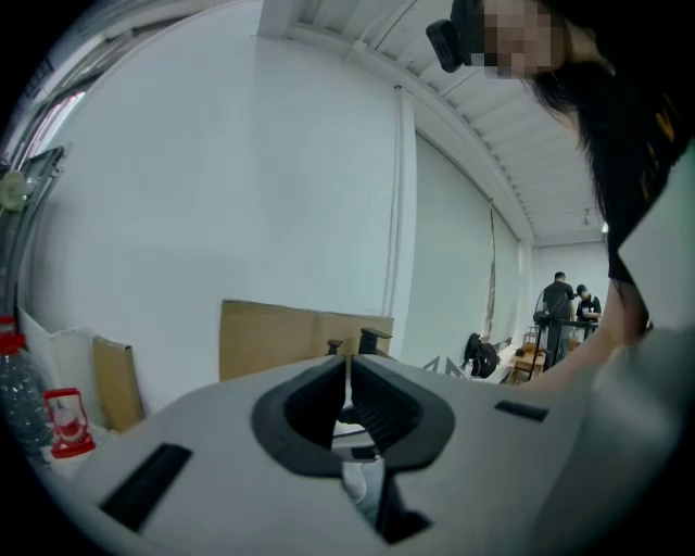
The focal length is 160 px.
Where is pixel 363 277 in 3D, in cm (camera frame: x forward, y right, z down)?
(62.3, 6.0, 0.8)

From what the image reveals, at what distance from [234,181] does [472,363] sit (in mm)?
2158

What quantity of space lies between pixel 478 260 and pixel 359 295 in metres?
1.61

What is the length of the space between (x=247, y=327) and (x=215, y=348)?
0.418ft

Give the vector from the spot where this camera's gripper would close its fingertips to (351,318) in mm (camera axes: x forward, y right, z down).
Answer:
(449, 5, 99)

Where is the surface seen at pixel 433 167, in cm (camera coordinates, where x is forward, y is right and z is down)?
(116.5, 74.7, -93.7)

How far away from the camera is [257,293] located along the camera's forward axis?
1.506 feet

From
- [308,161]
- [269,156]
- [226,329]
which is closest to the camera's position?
[226,329]

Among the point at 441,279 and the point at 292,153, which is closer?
the point at 292,153

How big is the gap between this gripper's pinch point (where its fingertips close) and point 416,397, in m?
0.06

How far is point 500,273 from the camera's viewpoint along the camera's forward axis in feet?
5.93

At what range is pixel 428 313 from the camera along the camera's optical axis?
1.07m

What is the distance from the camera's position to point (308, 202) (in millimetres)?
539

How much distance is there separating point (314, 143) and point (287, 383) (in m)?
0.77

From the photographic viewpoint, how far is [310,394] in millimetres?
71

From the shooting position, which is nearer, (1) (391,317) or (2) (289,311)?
(2) (289,311)

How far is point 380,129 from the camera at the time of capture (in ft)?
2.31

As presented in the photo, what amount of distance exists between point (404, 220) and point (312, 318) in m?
0.57

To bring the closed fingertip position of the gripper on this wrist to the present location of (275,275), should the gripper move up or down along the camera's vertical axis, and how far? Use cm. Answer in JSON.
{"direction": "up", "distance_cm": 5.4}

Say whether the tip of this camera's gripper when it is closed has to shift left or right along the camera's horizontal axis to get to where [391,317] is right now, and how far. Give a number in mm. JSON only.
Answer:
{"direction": "right", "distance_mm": 170}

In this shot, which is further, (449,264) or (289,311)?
(449,264)

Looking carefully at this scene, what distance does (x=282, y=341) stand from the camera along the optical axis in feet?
1.52

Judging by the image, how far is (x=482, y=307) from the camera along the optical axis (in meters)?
1.54

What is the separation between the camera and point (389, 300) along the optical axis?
25.95 inches

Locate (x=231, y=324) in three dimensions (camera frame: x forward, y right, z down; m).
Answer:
(0.410, -0.340, 0.143)

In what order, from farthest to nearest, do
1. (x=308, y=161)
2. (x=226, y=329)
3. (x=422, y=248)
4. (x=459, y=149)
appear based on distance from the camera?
(x=459, y=149)
(x=422, y=248)
(x=308, y=161)
(x=226, y=329)

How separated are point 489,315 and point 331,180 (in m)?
2.32
